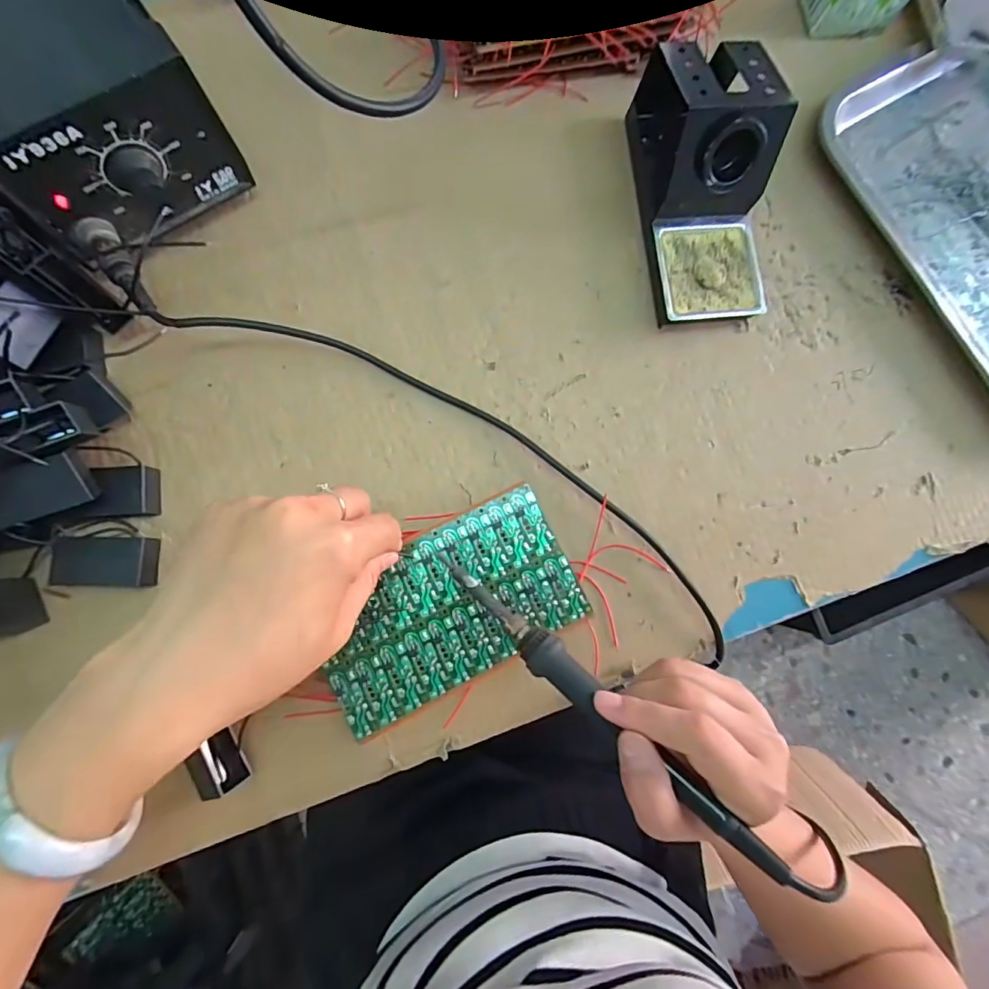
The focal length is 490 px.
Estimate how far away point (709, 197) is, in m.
0.278
